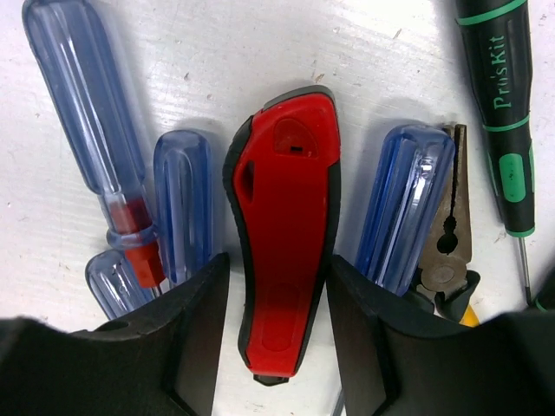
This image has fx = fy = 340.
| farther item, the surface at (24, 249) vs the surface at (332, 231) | The surface at (24, 249) |
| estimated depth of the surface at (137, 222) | 12 cm |
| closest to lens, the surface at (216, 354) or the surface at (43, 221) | The surface at (216, 354) |
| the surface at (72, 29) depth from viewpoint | 9 cm |
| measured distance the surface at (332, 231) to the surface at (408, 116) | 5 cm |
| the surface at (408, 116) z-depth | 12 cm |
